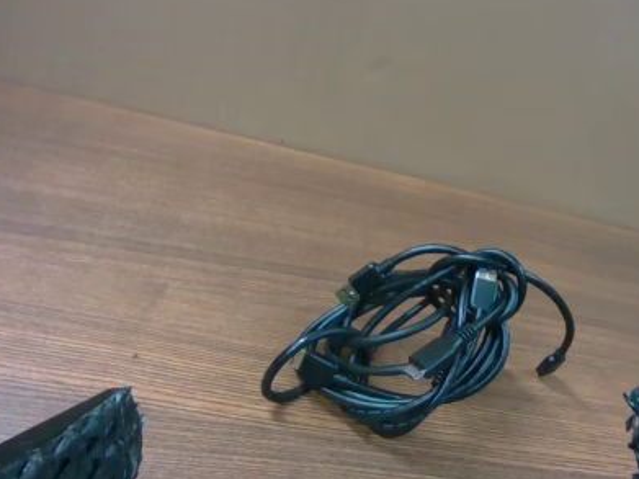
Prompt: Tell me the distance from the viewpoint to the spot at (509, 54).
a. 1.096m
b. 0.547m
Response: b.

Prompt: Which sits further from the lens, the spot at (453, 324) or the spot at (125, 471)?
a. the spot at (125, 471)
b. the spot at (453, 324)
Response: b.

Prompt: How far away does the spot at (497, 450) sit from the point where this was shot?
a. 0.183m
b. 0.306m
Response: b.

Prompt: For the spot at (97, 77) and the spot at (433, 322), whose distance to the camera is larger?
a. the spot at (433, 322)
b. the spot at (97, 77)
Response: b.

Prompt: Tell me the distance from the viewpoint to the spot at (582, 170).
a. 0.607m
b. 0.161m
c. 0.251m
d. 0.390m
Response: a.

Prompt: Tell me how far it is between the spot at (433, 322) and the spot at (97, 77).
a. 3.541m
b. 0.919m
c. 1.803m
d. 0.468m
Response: d.

